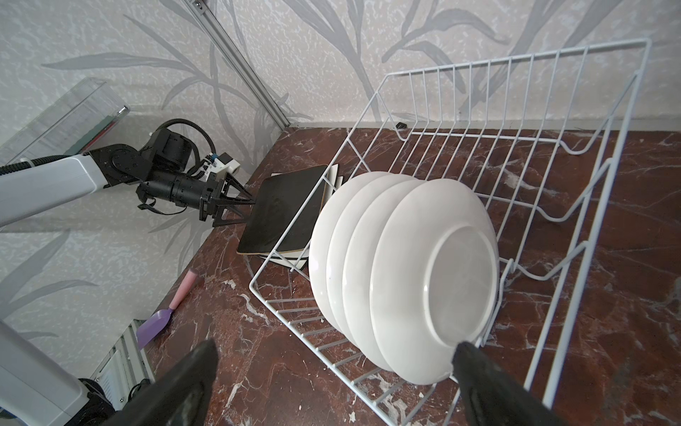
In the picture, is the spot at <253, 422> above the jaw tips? no
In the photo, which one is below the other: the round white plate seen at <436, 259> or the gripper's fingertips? the gripper's fingertips
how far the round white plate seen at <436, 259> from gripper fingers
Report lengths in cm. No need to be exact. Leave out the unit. 15
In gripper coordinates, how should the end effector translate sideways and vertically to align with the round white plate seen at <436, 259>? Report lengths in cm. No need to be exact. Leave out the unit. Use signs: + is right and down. 10, 4
